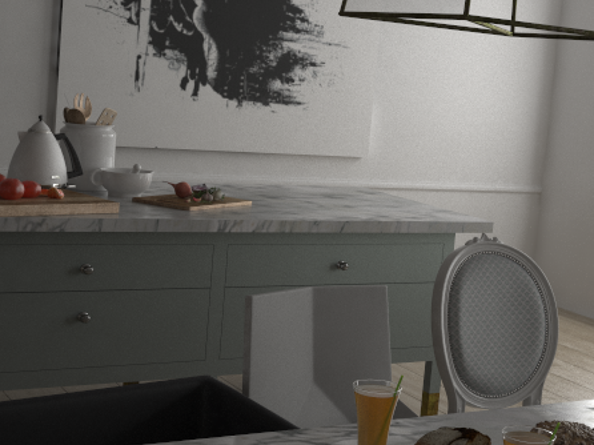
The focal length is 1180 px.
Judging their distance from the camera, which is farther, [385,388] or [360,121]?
[360,121]

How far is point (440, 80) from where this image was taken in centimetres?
603

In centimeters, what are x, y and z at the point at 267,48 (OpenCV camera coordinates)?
(-14, -81, 551)

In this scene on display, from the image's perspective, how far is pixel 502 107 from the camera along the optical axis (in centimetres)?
624

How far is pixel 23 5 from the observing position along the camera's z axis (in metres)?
5.03

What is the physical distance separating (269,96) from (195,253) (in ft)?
7.09

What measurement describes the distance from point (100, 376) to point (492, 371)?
4.09 ft

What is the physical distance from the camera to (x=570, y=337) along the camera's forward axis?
18.2 feet

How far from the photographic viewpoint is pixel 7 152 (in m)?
5.10

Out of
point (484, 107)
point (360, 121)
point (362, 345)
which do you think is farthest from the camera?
point (484, 107)

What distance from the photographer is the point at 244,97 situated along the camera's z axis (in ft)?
18.1

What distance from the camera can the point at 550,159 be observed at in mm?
6380

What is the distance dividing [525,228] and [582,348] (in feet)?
4.01

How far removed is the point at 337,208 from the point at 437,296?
127 centimetres

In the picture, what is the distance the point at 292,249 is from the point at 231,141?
6.31ft

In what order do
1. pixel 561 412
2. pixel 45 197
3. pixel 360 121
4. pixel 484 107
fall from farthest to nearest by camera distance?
1. pixel 484 107
2. pixel 360 121
3. pixel 45 197
4. pixel 561 412

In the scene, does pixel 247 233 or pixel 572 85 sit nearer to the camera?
pixel 247 233

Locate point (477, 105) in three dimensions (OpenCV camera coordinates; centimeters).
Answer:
(95, -61, 616)

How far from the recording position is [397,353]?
3.90 meters

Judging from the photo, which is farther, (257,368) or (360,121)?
(360,121)

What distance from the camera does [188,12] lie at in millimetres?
5316

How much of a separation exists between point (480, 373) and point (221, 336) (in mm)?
1110

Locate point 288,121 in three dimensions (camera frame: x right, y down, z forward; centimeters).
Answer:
(-4, -48, 562)
